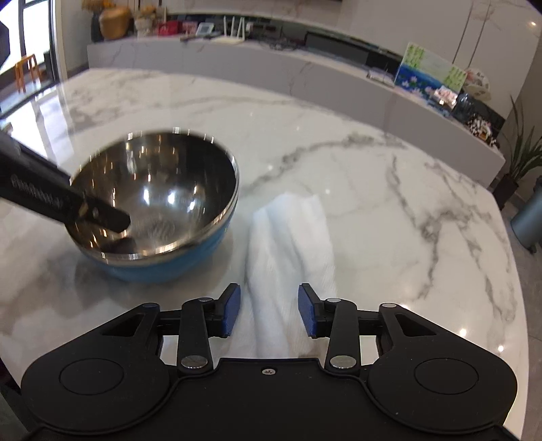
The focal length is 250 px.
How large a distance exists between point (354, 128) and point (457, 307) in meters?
0.335

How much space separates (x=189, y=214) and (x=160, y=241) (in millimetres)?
32

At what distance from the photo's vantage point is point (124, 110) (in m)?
0.359

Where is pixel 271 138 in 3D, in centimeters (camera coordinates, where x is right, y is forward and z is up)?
(0.3, 34.0, 12.5)

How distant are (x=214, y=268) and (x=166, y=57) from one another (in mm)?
1837

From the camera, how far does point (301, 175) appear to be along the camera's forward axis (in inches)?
11.63

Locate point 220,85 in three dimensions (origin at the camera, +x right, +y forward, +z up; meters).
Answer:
(-0.100, 0.460, 0.296)

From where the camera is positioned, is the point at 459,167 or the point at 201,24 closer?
the point at 459,167

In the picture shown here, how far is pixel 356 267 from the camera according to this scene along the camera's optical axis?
8.80 inches

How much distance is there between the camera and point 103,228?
0.151 meters

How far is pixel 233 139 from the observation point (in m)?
0.327

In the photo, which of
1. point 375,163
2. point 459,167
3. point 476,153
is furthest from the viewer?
point 459,167

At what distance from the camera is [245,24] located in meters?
1.246

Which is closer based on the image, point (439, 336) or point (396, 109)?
point (439, 336)

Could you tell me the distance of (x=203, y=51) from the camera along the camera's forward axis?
4.198 feet

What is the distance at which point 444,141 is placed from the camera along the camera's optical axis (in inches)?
42.64

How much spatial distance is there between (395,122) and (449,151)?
35.5 centimetres

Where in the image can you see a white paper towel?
(291, 244)
